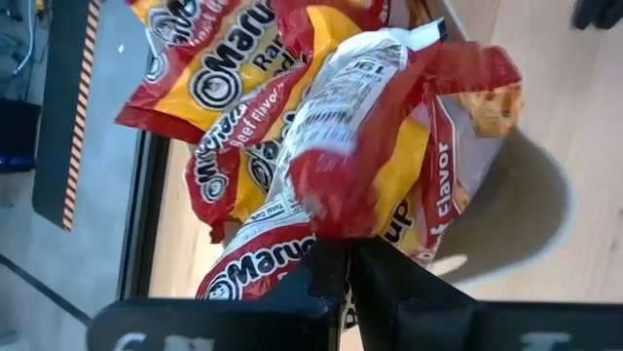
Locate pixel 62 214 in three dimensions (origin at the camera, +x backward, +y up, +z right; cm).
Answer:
(-191.4, -21.5, -154.4)

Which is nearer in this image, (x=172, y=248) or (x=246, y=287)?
(x=246, y=287)

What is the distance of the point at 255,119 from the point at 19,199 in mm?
2925

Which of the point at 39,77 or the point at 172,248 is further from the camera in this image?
the point at 39,77

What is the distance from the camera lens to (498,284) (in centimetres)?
17.2

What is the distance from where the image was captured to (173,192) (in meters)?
0.29

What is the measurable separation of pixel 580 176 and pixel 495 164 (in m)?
0.04

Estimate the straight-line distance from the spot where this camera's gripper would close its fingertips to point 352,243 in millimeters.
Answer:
19

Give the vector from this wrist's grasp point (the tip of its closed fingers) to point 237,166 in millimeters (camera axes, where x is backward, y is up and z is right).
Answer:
(-41, 25, -47)

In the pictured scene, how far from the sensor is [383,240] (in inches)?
3.53

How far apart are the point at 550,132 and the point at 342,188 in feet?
0.46

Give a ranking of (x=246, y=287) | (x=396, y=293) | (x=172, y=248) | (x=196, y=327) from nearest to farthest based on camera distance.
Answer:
1. (x=196, y=327)
2. (x=396, y=293)
3. (x=246, y=287)
4. (x=172, y=248)

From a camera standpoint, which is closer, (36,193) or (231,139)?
(231,139)

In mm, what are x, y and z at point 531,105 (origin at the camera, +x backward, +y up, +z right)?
(-165, 39, 114)

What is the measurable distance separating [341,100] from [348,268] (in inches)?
1.99

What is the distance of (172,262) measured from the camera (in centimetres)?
28.8

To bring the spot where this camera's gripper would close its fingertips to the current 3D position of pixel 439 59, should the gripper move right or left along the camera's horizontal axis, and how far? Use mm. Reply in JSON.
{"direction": "right", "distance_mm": 36}

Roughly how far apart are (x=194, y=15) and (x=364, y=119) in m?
0.10

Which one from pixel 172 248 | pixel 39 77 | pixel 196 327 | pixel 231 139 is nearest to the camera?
pixel 196 327

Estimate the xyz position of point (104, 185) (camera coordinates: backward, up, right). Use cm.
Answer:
(-174.4, -3.8, -117.0)

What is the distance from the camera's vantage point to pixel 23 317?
7.116 feet

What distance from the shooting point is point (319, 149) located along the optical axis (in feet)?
0.30

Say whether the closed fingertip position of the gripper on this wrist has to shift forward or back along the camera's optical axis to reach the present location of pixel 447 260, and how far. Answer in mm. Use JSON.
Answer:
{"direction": "forward", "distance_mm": 75}

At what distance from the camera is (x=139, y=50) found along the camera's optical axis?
1621mm

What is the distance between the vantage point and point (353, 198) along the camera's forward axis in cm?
8.9

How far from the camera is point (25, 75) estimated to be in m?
2.05

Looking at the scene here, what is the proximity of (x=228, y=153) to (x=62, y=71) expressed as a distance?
7.805 feet
